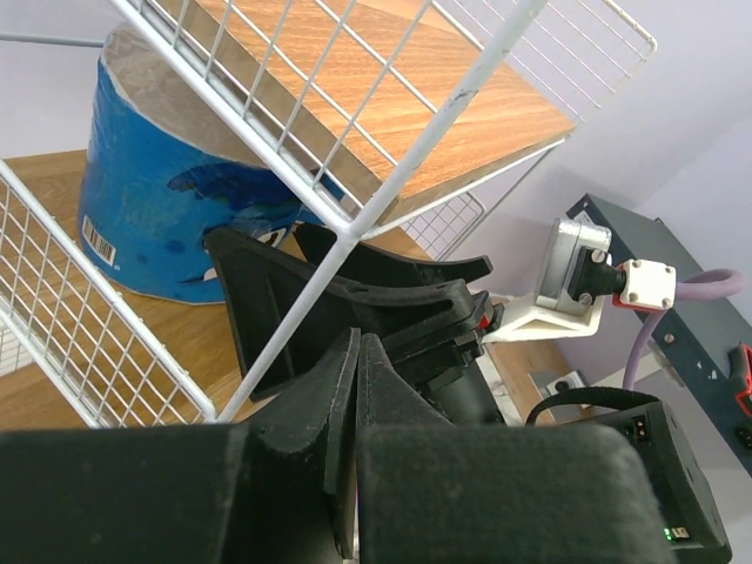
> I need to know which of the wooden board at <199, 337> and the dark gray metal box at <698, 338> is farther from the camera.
the dark gray metal box
